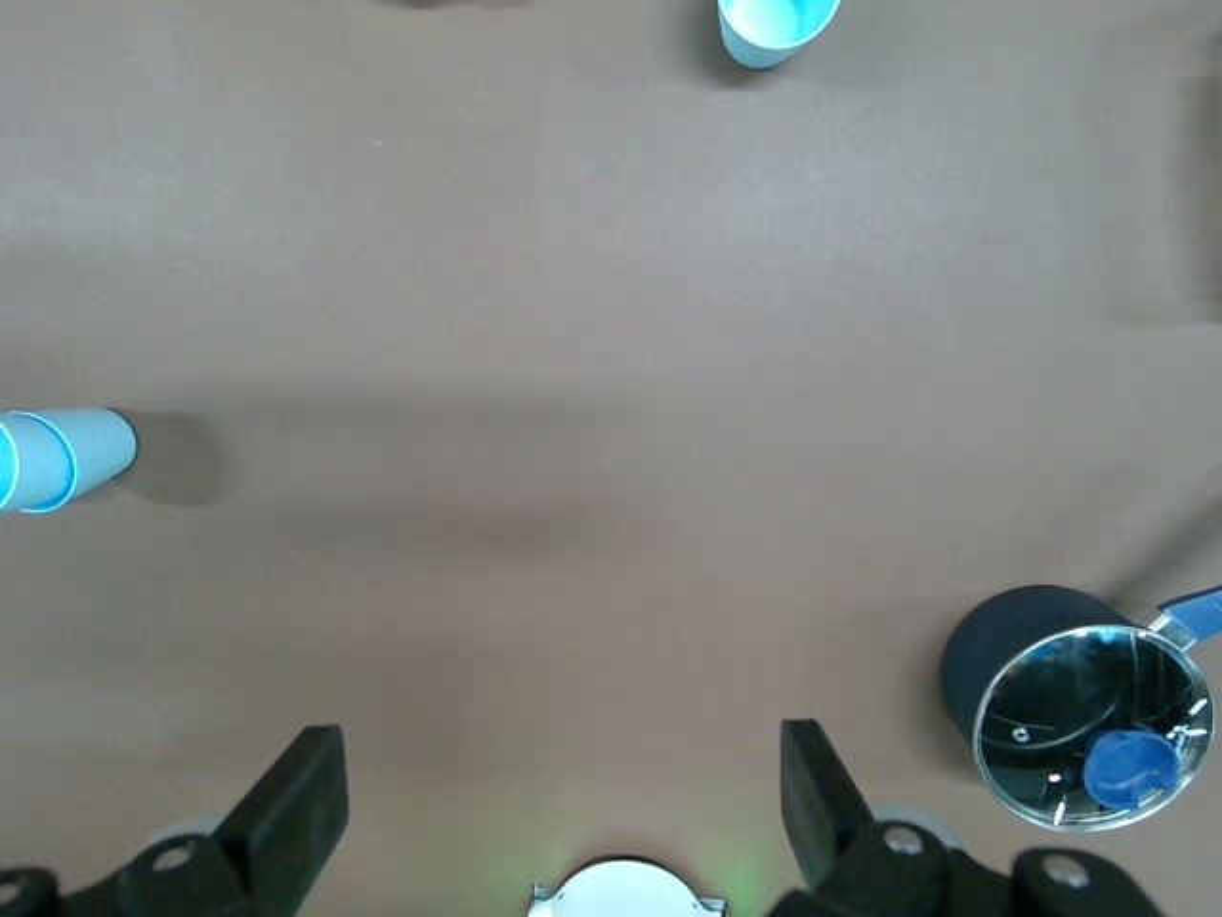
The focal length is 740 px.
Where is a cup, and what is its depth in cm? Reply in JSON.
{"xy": [100, 440], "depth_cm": 56.4}
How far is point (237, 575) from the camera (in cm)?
64.1
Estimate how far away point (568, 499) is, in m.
0.609
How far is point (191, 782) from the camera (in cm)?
69.3
